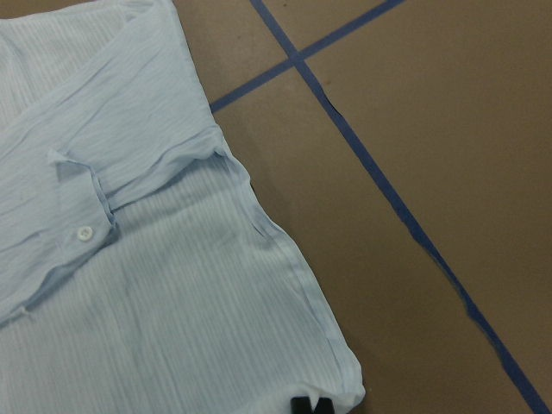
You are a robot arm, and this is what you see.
Question: How much distance separates the camera from pixel column 455, row 41? [cm] Leave out the unit.
Answer: 35.1

Question: the depth at pixel column 96, row 272? [cm] Leave out the unit.
Answer: 33.3

Question: Is pixel column 176, row 270 less than 10 centimeters out from the lens? Yes or no?
Answer: no

Question: Find the distance between pixel column 496, row 171 and the camera. [cm] Leave out the unit.
Answer: 31.6

Question: Estimate the distance that separates pixel column 455, row 41 and pixel column 103, row 257. [cm] Leave out the unit.
Answer: 35.8

